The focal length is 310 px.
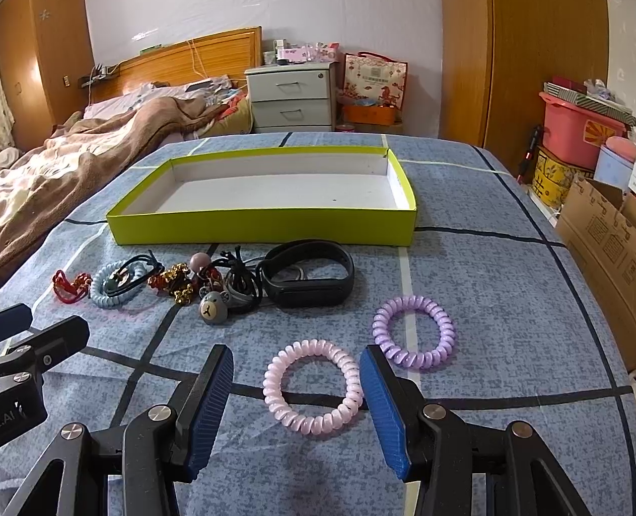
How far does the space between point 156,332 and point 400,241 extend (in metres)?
0.190

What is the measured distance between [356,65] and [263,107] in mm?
577

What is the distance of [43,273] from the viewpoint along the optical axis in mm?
228

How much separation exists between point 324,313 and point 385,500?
0.118 metres

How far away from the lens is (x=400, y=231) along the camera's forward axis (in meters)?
0.233

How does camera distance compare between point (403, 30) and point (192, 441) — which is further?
point (403, 30)

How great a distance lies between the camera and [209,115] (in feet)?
3.842

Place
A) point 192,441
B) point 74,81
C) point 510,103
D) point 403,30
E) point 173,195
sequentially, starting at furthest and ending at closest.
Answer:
point 74,81 > point 403,30 > point 510,103 > point 173,195 > point 192,441

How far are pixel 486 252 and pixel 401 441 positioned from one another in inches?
8.36

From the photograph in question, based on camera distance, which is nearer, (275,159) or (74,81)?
(275,159)

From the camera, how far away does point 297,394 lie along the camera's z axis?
0.147m

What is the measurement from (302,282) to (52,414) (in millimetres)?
187

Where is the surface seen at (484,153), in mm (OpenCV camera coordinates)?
(270, -172, 430)

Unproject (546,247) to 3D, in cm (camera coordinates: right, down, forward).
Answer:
(22.1, -1.3, 24.0)

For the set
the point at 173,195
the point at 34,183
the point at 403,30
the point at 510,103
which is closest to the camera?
the point at 173,195

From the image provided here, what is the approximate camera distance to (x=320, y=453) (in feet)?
0.398

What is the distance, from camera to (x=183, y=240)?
25.3cm

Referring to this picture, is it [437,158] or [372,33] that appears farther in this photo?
[372,33]

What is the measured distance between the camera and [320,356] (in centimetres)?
16.6

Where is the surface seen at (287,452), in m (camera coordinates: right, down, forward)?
(-0.013, 0.089, 0.121)

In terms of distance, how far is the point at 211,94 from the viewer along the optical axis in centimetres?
140.7

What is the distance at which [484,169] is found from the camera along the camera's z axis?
380mm

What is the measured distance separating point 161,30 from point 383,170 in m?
2.177
